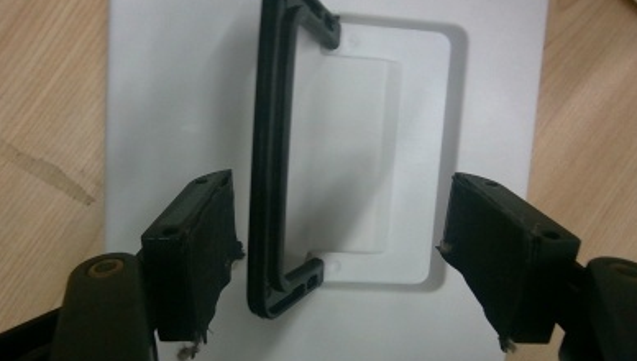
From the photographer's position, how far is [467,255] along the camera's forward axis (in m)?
0.093

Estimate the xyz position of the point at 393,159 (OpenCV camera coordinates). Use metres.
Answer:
(0.031, -0.009, 0.150)

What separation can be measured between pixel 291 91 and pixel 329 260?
7.6cm

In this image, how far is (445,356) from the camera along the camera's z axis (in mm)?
159

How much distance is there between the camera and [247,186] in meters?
0.142

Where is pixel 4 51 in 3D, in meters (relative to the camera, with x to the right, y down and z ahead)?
(-0.144, -0.059, 0.159)

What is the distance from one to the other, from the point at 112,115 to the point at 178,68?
0.109ft

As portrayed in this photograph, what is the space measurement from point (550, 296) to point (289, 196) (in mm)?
96

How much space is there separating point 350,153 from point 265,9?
0.067 meters

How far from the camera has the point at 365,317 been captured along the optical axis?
0.154m

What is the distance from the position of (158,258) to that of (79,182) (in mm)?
128

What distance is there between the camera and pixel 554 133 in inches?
7.01

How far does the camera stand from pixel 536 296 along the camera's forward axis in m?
0.072

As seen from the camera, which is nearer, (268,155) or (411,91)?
(268,155)

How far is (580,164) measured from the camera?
18.1 cm

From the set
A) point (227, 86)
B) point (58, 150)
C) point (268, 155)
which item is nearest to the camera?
point (268, 155)

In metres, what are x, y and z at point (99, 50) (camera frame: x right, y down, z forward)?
(-0.102, -0.061, 0.162)

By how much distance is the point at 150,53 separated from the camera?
0.461 feet

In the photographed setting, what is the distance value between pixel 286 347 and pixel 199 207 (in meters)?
0.100

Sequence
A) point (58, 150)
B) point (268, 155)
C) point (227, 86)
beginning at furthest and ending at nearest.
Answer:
point (58, 150), point (227, 86), point (268, 155)

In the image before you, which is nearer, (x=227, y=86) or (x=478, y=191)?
(x=478, y=191)

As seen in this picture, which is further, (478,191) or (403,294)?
(403,294)

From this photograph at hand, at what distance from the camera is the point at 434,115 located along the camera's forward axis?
0.150m
